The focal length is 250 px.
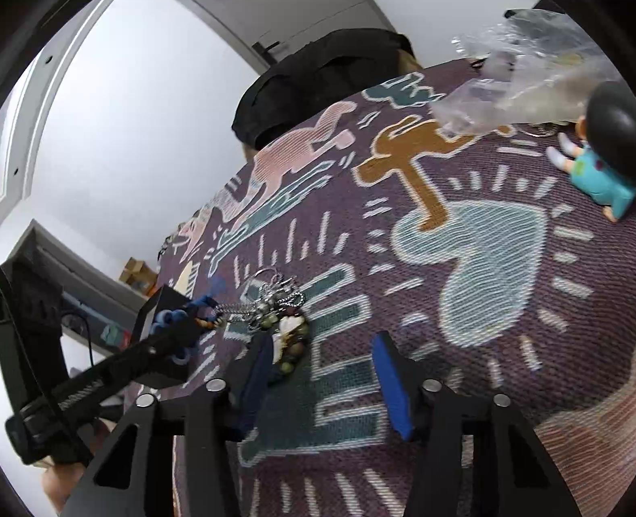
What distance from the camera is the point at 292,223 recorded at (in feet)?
0.910

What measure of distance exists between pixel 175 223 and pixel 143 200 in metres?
0.370

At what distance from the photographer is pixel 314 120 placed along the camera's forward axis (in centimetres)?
37.0

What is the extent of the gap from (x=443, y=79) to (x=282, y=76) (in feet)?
1.329

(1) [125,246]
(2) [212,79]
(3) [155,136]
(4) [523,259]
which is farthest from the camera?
(1) [125,246]

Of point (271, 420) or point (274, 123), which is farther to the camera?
point (274, 123)

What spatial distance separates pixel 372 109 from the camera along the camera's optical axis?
1.069 feet

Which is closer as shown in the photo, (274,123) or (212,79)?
(274,123)

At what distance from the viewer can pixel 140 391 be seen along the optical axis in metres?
0.306

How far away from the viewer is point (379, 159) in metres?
0.249

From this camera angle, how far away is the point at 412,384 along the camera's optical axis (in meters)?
0.076

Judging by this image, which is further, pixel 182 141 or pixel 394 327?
pixel 182 141

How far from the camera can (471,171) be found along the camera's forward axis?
167 mm

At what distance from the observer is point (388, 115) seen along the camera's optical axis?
0.296 meters

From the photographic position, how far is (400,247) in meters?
0.171

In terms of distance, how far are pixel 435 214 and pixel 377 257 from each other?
5.5cm

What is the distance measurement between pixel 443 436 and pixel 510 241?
12.5 cm

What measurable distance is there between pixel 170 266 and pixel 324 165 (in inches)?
16.69

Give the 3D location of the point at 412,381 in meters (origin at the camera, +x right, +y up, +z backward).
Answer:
(0.034, -0.044, -0.078)

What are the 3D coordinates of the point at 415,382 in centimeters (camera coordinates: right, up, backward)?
(3.5, -4.4, -7.7)

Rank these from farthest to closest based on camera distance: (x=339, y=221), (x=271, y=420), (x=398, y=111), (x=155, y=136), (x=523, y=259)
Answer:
(x=155, y=136), (x=398, y=111), (x=339, y=221), (x=271, y=420), (x=523, y=259)

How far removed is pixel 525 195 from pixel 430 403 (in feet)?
0.511

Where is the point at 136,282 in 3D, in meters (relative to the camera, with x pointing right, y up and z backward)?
(-1.933, -0.218, -2.140)
